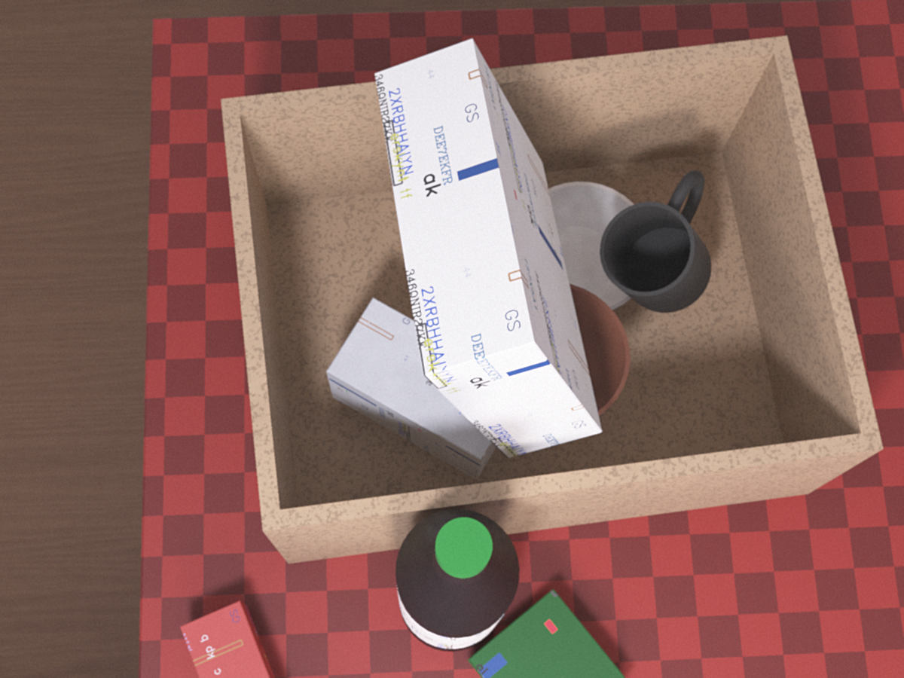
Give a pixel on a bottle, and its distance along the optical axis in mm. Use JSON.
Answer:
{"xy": [456, 578], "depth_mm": 717}

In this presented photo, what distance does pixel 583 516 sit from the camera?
0.960 meters

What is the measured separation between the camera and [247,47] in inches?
43.61

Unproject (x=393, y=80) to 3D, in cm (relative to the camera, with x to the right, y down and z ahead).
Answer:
(-3.7, -16.2, 82.7)

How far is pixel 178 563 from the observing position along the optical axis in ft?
3.232

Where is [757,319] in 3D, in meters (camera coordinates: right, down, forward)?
(0.243, -0.016, 1.046)

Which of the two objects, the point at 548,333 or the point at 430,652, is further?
the point at 430,652

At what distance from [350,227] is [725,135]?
0.310m

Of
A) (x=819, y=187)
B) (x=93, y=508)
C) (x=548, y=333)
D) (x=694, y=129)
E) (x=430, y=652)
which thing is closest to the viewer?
(x=548, y=333)

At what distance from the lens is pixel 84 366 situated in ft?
5.984

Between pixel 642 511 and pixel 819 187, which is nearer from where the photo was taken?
pixel 819 187

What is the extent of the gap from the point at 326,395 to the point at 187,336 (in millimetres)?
120

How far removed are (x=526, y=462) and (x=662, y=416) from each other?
0.113 m

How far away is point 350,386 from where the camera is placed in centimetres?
94.9

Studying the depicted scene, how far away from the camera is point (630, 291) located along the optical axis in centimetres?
93.7

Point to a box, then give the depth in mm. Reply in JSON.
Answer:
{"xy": [401, 390], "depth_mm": 943}

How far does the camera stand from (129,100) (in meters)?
1.940

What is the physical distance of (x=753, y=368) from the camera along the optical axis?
1.036 m

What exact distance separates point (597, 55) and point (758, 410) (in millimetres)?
330
